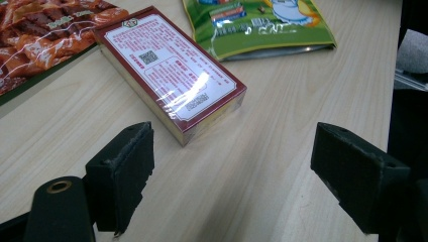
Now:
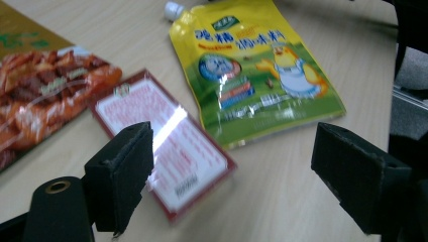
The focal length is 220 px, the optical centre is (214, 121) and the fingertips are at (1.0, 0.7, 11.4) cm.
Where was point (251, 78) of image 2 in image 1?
[245, 4]
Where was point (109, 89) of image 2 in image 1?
[117, 21]
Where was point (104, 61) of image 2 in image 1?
[110, 4]
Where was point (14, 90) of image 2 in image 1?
[21, 23]
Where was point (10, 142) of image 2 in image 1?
[20, 69]
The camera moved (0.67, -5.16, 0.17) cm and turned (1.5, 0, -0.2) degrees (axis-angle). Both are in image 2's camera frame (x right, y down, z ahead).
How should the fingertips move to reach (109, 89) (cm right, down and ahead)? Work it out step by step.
Match in image 1: (117, 21)
Lens distortion: small
Corrected for the turn = (117, 21) rotated by (-1.5, 0, 0.2) degrees = (118, 28)
Disparity in y = 28 - 89 = -61 px
Pixels from centre = 28 - 121 = -93 px
Depth = (focal length * move down - pixels from centre * move ahead) / disparity = (220 * (-5.16) - (-93) * 0.17) / (-61) = (-1135.2 - (-15.81)) / (-61) = -1119.39 / (-61) = 18.4 cm
Right of the camera = (x - centre x) * depth / focal length = (109 - 214) * 18.4 / 220 = -8.8 cm
Down from the camera = (y - centre y) * depth / focal length = (89 - 121) * 18.4 / 220 = -2.7 cm
From the fingertips = (right, down, depth) - fingertips = (-8.8, -2.7, 18.4) - (1.0, 0.7, 11.4) = (-9.8, -3.4, 7.0) cm
If I closed now, would that point be between the fingertips? no
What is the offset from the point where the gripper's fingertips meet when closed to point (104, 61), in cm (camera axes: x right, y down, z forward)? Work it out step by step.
Match in image 1: (110, 4)
Lens distortion: small
Corrected for the turn = (110, 4) rotated by (-1.5, 0, 0.2) degrees = (112, 11)
Disparity in y = 11 - 61 = -50 px
Pixels from centre = 11 - 121 = -110 px
Depth = (focal length * move down - pixels from centre * move ahead) / disparity = (220 * (-5.16) - (-110) * 0.17) / (-50) = (-1135.2 - (-18.7)) / (-50) = -1116.5 / (-50) = 22.3 cm
Right of the camera = (x - centre x) * depth / focal length = (104 - 214) * 22.3 / 220 = -11.2 cm
Down from the camera = (y - centre y) * depth / focal length = (61 - 121) * 22.3 / 220 = -6.1 cm
From the fingertips = (right, down, depth) - fingertips = (-11.2, -6.1, 22.3) - (1.0, 0.7, 11.4) = (-12.2, -6.8, 10.9) cm
If I closed now, would that point be between the fingertips? no
